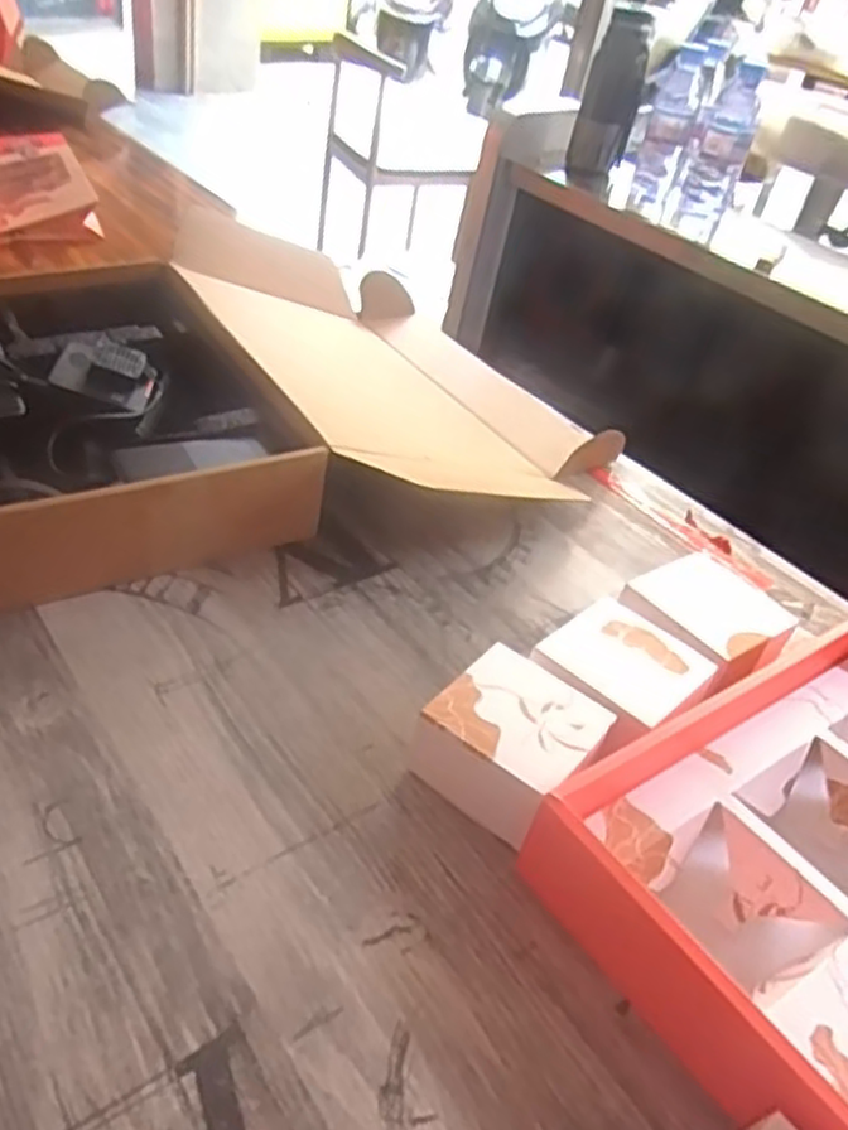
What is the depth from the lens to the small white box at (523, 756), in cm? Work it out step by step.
Opposite edges: (553, 674), (451, 803)
Real size across the line of sight ≈ 9.8 cm
Apparent size = sqrt((553 - 451)^2 + (803 - 674)^2) = 164 px
Focal length ≈ 870 px
Depth = focal length * real size / apparent size = 870 * 9.8 / 164 = 52.0 cm
